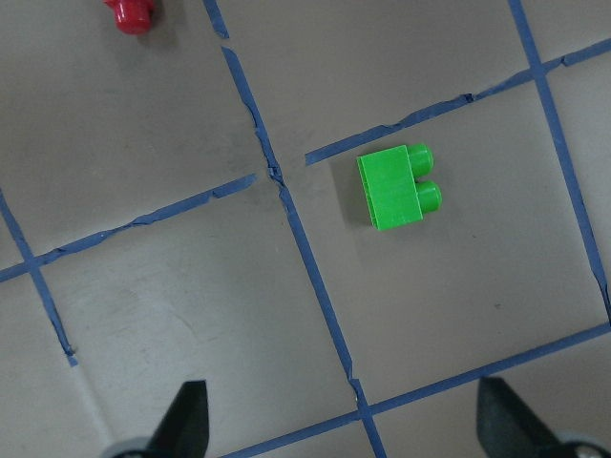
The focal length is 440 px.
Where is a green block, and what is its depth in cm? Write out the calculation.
Position in the image: (399, 199)
Endpoints: (392, 148), (410, 222)
Span in the image = √((410 - 392)² + (222 - 148)²) = 76 px
Actual span ≈ 6.1 cm
Distance = focal length · actual span / span in the image = 440 · 6.1 / 76 = 35.3 cm
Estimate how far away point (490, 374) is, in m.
0.407
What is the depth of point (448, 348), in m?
0.405
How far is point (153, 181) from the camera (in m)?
0.391
